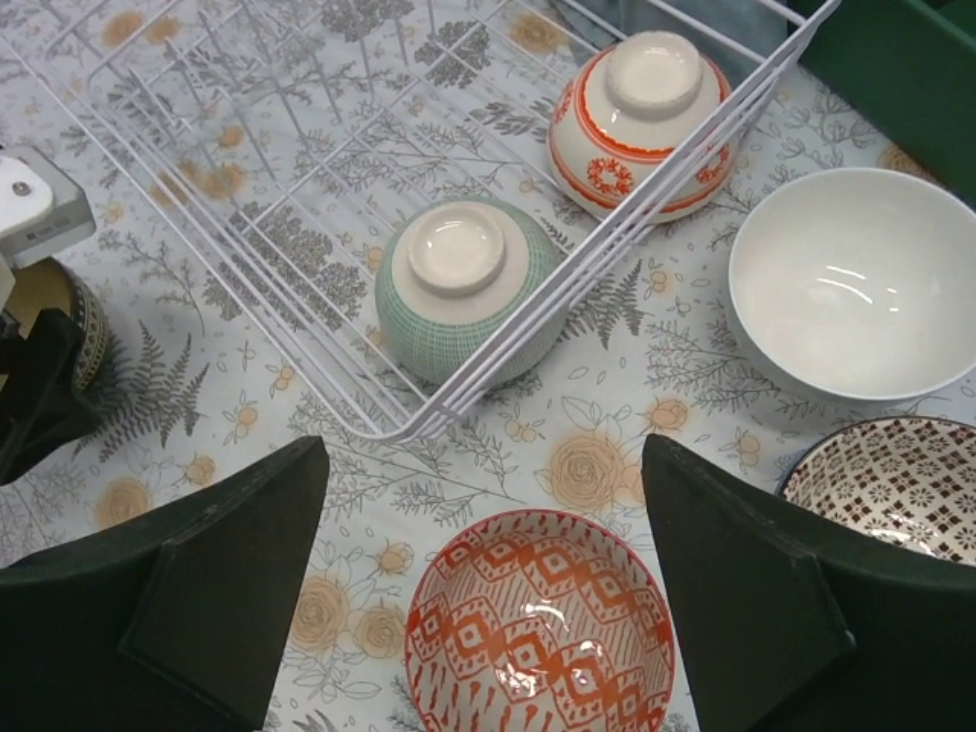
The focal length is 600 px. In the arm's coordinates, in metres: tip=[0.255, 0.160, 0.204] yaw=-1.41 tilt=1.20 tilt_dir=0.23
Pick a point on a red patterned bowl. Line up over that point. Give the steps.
Red patterned bowl: at (537, 626)
Going straight down, the gripper lands at: (540, 506)
Gap right in the image ≈ -0.008 m
Gap up in the image ≈ -0.055 m
Image right, in the arm's axes = (cos(yaw), sin(yaw)) = (cos(-1.41), sin(-1.41)) = (0.160, -0.987)
Image up, in the arm's axes = (-sin(yaw), cos(yaw)) = (0.987, 0.160)
Move = gap right * image right + gap up * image up = -0.008 * (0.160, -0.987) + (-0.055) * (0.987, 0.160) = (-0.056, -0.001) m
New position = tip + move = (0.255, 0.160) + (-0.056, -0.001) = (0.199, 0.159) m
Distance to move = sqrt((-0.056)^2 + (-0.001)^2) = 0.056 m
Lined up to begin with (within 0.02 m)? 0.056 >= 0.02, so no
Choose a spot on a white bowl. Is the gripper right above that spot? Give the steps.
White bowl: at (854, 282)
Going straight down, the gripper lands at: (540, 506)
Gap right in the image ≈ 0.172 m
Gap up in the image ≈ 0.122 m
Image right, in the arm's axes = (cos(yaw), sin(yaw)) = (cos(-1.41), sin(-1.41)) = (0.160, -0.987)
Image up, in the arm's axes = (-sin(yaw), cos(yaw)) = (0.987, 0.160)
Move = gap right * image right + gap up * image up = 0.172 * (0.160, -0.987) + 0.122 * (0.987, 0.160) = (0.148, -0.150) m
New position = tip + move = (0.255, 0.160) + (0.148, -0.150) = (0.403, 0.010) m
Distance to move = sqrt(0.148^2 + (-0.150)^2) = 0.211 m
Lined up (within 0.02 m)? 0.211 >= 0.02, so no
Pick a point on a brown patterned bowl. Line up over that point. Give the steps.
Brown patterned bowl: at (900, 488)
Going straight down, the gripper lands at: (540, 506)
Gap right in the image ≈ 0.165 m
Gap up in the image ≈ 0.008 m
Image right, in the arm's axes = (cos(yaw), sin(yaw)) = (cos(-1.41), sin(-1.41)) = (0.160, -0.987)
Image up, in the arm's axes = (-sin(yaw), cos(yaw)) = (0.987, 0.160)
Move = gap right * image right + gap up * image up = 0.165 * (0.160, -0.987) + 0.008 * (0.987, 0.160) = (0.034, -0.162) m
New position = tip + move = (0.255, 0.160) + (0.034, -0.162) = (0.289, -0.002) m
Distance to move = sqrt(0.034^2 + (-0.162)^2) = 0.166 m
Lined up to begin with (within 0.02 m)? 0.166 >= 0.02, so no
